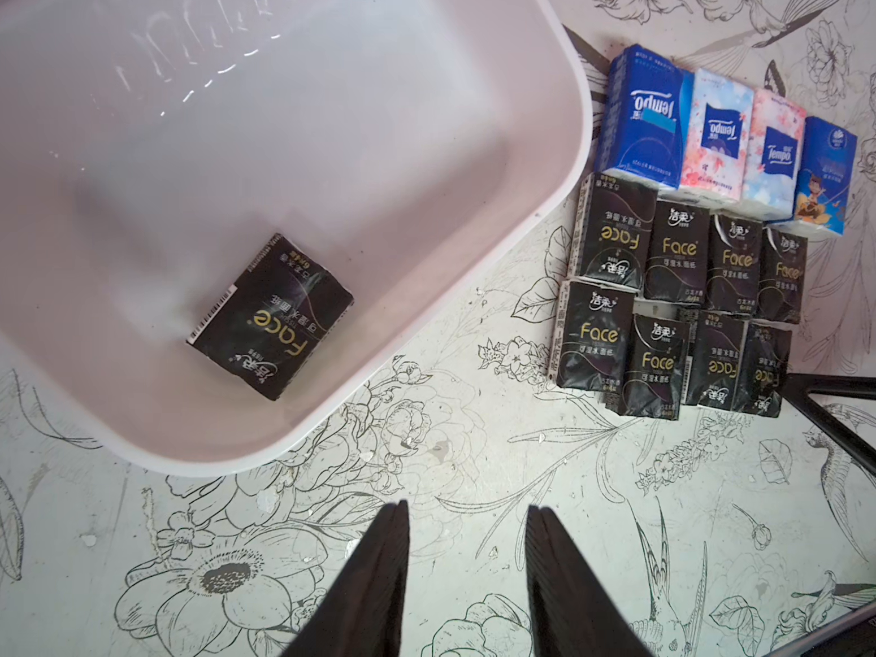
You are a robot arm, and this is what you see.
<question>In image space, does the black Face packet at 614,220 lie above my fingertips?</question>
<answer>Yes</answer>
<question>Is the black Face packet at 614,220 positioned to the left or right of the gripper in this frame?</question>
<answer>Right</answer>
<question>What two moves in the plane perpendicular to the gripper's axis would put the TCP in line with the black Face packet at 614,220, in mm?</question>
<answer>89 millimeters right, 29 millimeters up</answer>
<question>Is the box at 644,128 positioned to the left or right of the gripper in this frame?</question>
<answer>Right</answer>
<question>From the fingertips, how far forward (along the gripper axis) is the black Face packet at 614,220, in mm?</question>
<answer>Roughly 171 millimeters</answer>
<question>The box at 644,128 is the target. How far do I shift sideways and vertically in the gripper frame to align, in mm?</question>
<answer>106 millimeters right, 77 millimeters up</answer>
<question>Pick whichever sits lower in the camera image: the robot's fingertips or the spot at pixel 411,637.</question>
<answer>The spot at pixel 411,637</answer>
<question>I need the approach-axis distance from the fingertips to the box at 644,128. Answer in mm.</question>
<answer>Roughly 191 millimeters</answer>
